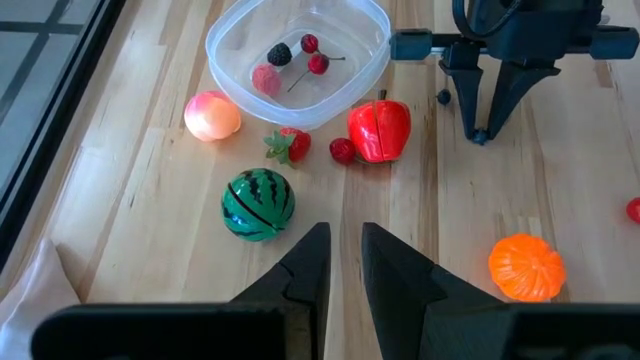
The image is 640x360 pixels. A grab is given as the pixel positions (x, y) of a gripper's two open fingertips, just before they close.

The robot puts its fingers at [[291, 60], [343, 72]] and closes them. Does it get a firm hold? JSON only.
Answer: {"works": false, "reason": "blocked"}

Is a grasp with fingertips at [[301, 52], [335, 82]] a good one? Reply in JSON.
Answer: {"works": false, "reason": "blocked"}

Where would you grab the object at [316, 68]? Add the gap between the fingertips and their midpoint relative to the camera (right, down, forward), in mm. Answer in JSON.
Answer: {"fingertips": [[301, 64], [336, 70]], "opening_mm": 41, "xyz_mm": [-4, -129, 361]}

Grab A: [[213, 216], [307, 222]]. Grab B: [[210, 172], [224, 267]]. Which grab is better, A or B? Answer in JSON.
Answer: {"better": "A", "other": "slips"}

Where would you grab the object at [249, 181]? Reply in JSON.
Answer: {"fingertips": [[222, 240], [298, 177]]}

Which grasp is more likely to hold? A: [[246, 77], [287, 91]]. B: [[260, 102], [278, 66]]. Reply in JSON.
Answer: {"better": "A", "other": "blocked"}

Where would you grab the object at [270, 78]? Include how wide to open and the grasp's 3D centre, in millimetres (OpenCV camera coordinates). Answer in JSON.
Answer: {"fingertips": [[248, 80], [286, 86]], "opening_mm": 45, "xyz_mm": [-62, -110, 358]}

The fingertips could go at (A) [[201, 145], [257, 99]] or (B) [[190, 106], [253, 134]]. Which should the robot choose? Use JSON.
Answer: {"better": "B", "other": "blocked"}

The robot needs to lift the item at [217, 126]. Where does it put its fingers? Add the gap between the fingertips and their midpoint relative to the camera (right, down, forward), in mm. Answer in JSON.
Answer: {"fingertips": [[182, 118], [257, 124]], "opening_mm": 82, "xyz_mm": [-107, -64, 335]}

